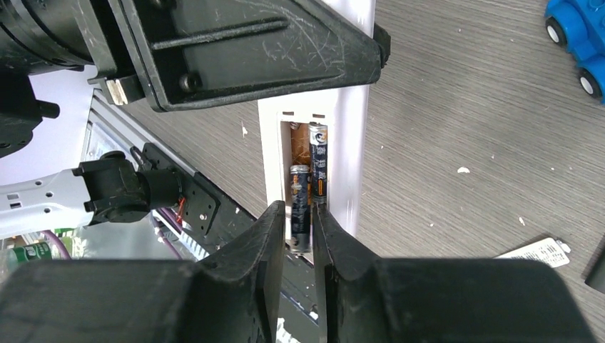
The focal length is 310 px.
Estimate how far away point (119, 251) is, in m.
0.640
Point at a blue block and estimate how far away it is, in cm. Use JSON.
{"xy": [574, 16], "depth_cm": 22.1}
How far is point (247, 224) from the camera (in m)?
0.444
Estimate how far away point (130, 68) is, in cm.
11.7
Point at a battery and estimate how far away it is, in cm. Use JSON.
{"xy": [299, 171], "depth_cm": 14.1}
